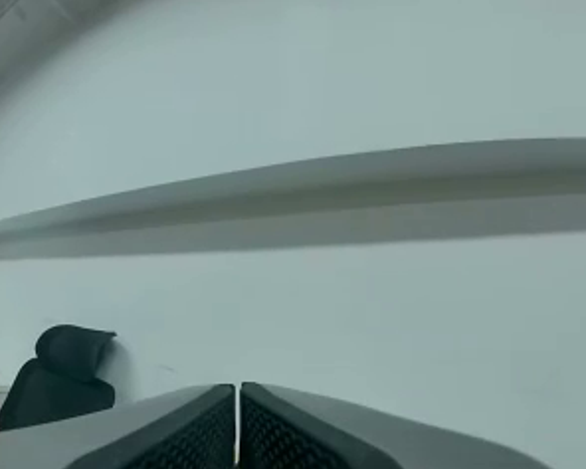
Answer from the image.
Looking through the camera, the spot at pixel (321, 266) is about 30in away.
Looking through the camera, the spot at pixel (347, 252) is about 30in away.
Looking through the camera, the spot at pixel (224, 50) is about 36in away.
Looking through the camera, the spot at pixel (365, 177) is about 29in away.
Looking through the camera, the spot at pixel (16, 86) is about 63in away.
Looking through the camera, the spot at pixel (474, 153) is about 25in away.
